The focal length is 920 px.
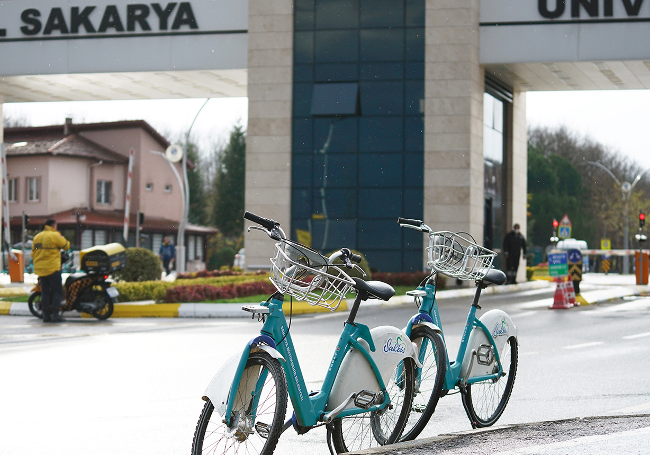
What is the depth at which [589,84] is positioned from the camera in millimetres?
28025

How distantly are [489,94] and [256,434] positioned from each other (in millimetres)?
23383

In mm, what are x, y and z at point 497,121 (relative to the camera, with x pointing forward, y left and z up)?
(28359, -5347, 3301)

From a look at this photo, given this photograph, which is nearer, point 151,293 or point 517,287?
point 151,293

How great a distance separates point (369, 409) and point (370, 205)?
20.3 metres

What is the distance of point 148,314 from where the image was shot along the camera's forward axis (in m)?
17.9

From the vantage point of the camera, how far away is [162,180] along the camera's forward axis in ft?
223

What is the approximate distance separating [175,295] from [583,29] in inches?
516

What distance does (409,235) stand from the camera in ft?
82.8

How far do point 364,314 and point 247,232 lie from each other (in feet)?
34.8

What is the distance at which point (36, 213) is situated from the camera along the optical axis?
5885 centimetres

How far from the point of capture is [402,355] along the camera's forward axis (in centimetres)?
543

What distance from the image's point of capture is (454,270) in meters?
6.15

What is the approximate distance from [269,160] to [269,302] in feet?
69.1

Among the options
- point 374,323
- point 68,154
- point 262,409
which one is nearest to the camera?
point 262,409

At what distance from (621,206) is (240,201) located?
3175 cm

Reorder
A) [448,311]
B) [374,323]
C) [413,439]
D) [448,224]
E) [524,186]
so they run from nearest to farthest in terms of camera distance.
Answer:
[413,439] < [374,323] < [448,311] < [448,224] < [524,186]

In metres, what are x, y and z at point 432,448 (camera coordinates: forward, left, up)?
(5.23, -0.61, -1.26)

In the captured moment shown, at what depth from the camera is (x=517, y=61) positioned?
24.8 meters

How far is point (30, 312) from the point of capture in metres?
17.6

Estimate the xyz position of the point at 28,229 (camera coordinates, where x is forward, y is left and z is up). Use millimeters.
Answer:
(59895, 19319, -137)

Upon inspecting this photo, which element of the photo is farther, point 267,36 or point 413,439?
point 267,36

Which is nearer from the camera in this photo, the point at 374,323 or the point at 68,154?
the point at 374,323
